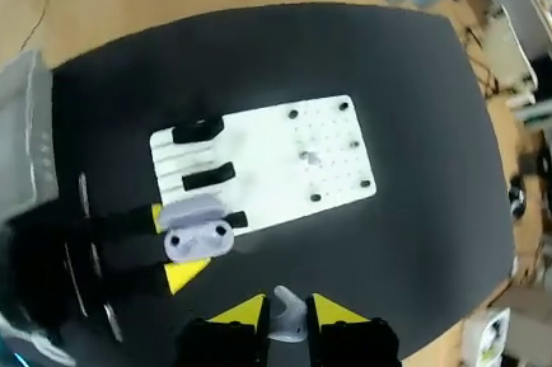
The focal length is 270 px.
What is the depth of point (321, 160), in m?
0.373
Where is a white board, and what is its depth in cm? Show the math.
Location: (299, 159)
Edge pixels: (249, 111), (275, 223)
Size in the image = √((275 − 249)² + (223 − 111)²) = 115 px
True size ≈ 15.7 cm
Depth = focal length × true size ÷ size in the image = 270 × 15.7 ÷ 115 = 36.9 cm
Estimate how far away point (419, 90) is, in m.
0.432
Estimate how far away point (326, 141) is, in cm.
37.6
